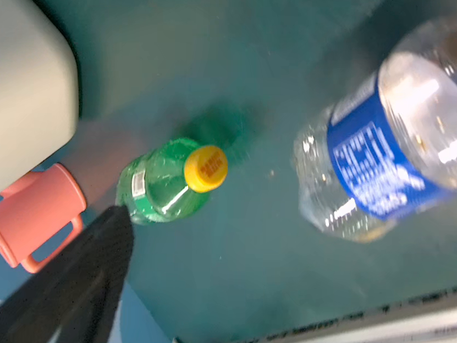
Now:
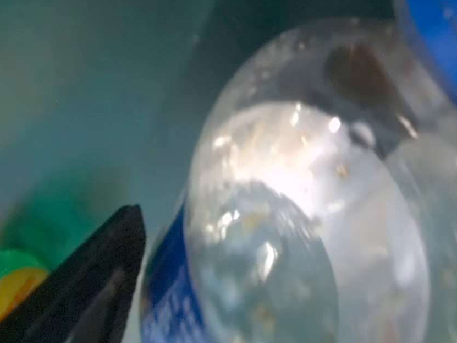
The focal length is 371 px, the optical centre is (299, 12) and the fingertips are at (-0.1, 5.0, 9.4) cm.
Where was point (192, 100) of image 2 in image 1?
[334, 63]
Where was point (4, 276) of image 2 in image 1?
[199, 147]
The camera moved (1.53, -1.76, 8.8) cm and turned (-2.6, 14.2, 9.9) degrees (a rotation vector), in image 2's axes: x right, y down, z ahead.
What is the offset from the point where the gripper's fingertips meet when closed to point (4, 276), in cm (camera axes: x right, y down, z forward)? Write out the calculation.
Same point in image 1: (199, 147)
Lens distortion: small
Without the rotation = (199, 147) rotated by (2.6, -14.2, -9.9) degrees = (121, 165)
Shift in x = 121 − 4 = 117 px
Pixels from centre = 121 − 299 = -178 px
Depth = (focal length × move right − pixels from centre × move ahead) ÷ shift = (371 × 1.53 − (-178) × 8.8) ÷ 117 = (567.63 − (-1566.4)) ÷ 117 = 2134.03 ÷ 117 = 18.2 cm
Right of the camera ≈ -14.5 cm
Down from the camera ≈ 12.1 cm
From the fingertips = (right, down, depth) − fingertips = (-14.5, 12.1, 18.2) − (-0.1, 5.0, 9.4) = (-14.4, 7.1, 8.8) cm
Would the fingertips close on that exact spot? no
